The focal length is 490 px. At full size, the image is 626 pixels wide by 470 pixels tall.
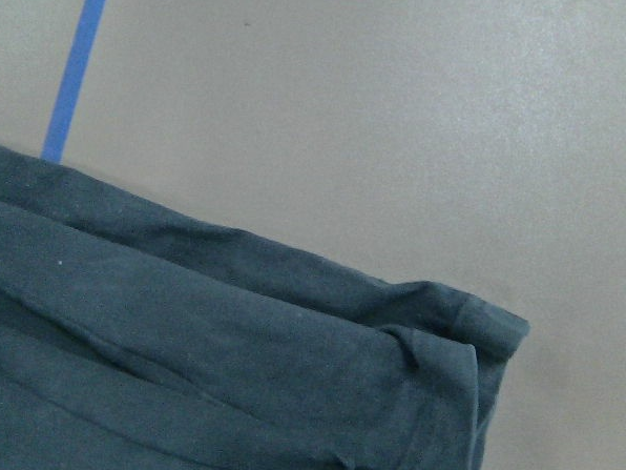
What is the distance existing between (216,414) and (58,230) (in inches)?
3.80

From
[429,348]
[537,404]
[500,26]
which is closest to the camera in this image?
[429,348]

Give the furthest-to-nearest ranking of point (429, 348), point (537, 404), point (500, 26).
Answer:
point (500, 26) → point (537, 404) → point (429, 348)

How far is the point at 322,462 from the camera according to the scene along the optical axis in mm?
169

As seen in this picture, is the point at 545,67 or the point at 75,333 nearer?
the point at 75,333

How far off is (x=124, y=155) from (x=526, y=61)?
0.178 m

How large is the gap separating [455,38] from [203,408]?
0.600 feet

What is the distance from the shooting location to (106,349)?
0.599 ft

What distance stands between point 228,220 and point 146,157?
0.154 ft

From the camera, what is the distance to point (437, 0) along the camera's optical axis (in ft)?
0.698

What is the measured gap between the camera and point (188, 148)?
0.695ft

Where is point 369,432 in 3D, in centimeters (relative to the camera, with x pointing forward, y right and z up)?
(17.1, 2.0, -6.9)

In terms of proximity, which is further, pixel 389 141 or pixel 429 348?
pixel 389 141

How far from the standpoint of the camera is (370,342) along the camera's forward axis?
17.3 cm

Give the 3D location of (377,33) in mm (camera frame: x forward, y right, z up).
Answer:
(212, 28, 88)

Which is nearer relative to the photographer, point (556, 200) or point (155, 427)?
point (155, 427)

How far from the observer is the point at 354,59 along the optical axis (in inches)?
8.33

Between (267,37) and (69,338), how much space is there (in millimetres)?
150

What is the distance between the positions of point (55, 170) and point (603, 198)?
0.227 metres

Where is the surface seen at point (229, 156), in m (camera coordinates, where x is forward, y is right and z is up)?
(0.210, -0.036, 0.034)

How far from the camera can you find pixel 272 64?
0.214m

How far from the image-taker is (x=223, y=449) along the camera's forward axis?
173 millimetres

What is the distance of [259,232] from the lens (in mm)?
205
